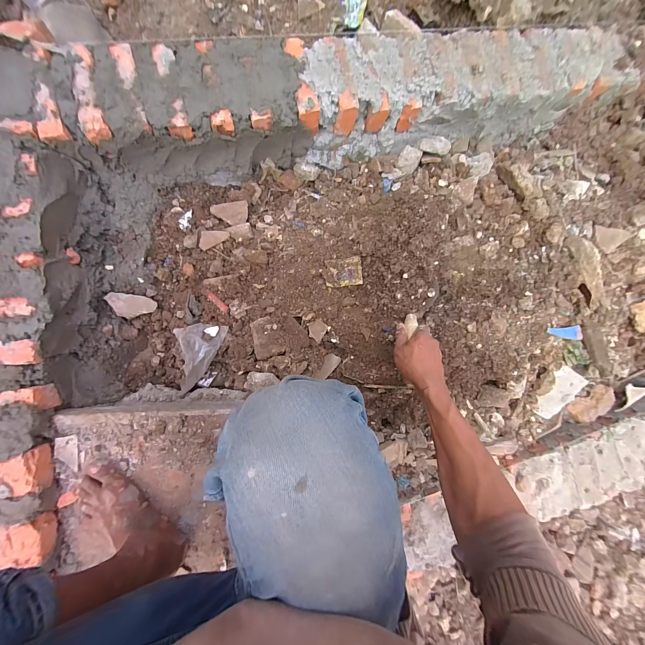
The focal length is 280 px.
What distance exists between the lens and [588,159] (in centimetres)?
69.0

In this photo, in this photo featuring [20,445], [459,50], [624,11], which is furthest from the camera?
[624,11]

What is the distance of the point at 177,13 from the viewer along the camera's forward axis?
0.63 meters

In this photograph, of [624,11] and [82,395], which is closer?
[82,395]

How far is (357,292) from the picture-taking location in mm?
606

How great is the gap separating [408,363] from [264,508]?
1.173 ft

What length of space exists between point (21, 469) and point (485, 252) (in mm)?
961

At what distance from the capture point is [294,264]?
0.64 metres

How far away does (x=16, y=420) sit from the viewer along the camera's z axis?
0.46 m

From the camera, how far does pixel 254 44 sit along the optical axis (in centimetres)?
53.5

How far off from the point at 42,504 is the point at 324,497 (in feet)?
1.99

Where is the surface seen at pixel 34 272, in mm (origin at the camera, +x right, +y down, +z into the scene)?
(-486, -85, 469)

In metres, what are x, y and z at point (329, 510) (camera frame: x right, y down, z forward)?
(0.004, 0.120, 0.177)

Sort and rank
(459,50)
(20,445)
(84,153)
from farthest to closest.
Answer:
1. (459,50)
2. (84,153)
3. (20,445)

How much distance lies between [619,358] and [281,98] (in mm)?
1022

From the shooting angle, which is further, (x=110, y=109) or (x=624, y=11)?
(x=624, y=11)

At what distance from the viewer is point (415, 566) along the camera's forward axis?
57.1 cm

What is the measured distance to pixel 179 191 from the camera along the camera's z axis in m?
0.62

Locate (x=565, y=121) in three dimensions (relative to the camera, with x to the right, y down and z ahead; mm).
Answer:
(635, -525, 725)

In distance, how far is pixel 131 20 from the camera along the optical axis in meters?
0.73

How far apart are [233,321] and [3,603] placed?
479mm

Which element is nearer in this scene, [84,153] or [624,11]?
[84,153]

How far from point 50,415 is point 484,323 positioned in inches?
33.03
